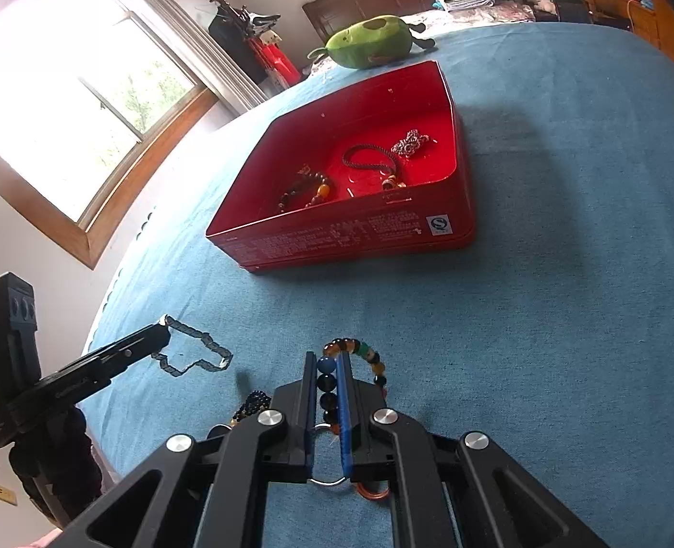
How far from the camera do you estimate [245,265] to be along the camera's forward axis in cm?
31.5

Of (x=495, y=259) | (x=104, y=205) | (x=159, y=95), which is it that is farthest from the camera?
(x=159, y=95)

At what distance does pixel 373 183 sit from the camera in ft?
0.983

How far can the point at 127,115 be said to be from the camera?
4.211ft

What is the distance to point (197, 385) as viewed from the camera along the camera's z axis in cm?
27.4

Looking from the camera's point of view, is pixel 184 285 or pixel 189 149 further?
pixel 189 149

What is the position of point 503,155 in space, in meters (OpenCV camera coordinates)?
(0.159, -0.114, 0.233)

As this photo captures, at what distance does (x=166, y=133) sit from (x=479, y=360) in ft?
6.452

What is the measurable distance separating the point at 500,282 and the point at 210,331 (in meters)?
0.293

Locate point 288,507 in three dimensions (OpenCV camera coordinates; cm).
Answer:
(-3.3, 17.0, 16.3)

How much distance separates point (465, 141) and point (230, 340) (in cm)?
32.1

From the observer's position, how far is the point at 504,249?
0.627ft

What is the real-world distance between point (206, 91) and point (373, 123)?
1.995 meters

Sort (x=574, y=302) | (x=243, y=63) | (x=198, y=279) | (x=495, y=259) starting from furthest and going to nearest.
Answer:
(x=243, y=63) → (x=198, y=279) → (x=495, y=259) → (x=574, y=302)

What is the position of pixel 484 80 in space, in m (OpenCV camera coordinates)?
(0.208, -0.269, 0.307)

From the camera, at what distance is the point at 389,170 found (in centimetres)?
29.6

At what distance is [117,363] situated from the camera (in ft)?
0.499

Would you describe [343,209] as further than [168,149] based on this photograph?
No

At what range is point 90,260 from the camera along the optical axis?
108.1 centimetres

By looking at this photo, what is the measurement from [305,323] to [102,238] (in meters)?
1.486

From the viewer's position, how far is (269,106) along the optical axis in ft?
2.346

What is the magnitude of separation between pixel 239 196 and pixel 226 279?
0.333 ft
